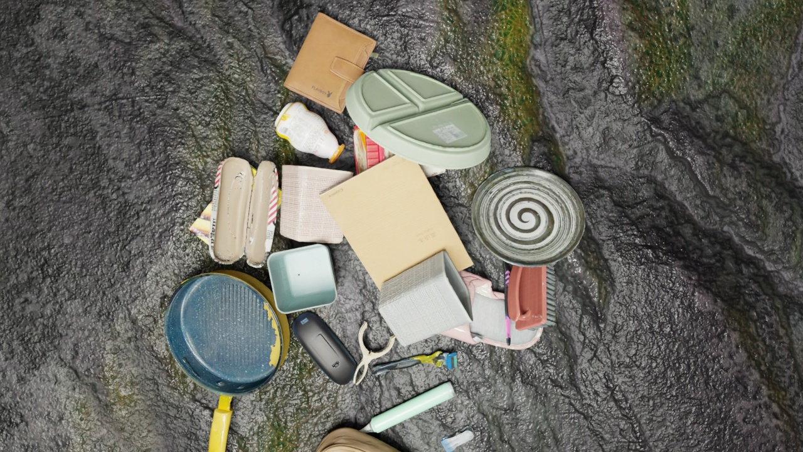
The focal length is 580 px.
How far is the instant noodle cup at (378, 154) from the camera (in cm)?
89.3
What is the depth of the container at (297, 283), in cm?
88.1
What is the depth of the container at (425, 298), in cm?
84.8
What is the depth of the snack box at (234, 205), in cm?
91.5
